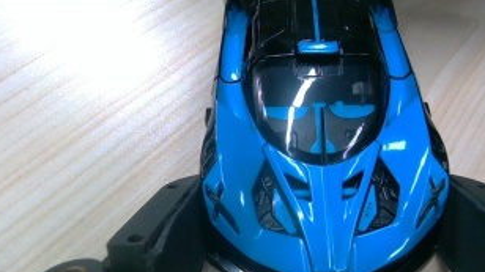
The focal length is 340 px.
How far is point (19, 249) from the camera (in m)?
0.10
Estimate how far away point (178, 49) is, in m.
0.15
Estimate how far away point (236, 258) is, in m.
0.08
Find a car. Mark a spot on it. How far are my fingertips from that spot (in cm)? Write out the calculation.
Where the fingertips would meet: at (319, 199), depth ≈ 11.4 cm
Car: at (325, 164), depth ≈ 8.3 cm
Ahead = object depth - fingertip depth = 8.3 - 11.4 = -3.1 cm
Right of the fingertips ≈ -0.1 cm
Down from the fingertips ≈ -1.0 cm
Total distance = √(ahead² + right² + down²) = √((-3.1)² + (-0.1)² + (-1.0)²) = 3.3 cm
